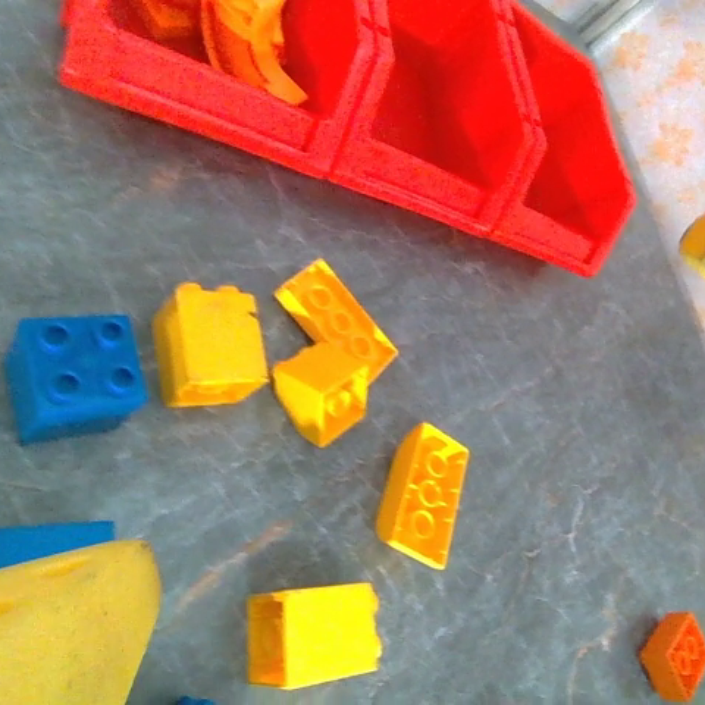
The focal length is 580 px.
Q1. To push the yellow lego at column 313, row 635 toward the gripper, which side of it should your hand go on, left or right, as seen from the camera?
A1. Left.

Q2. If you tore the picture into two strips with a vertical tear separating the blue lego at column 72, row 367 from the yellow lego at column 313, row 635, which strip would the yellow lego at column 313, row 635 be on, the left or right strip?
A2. Right.

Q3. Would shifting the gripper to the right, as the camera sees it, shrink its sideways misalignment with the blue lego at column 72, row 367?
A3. No.

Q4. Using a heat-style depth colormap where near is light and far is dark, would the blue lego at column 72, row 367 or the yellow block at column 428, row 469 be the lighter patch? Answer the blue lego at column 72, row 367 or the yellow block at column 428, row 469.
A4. The blue lego.

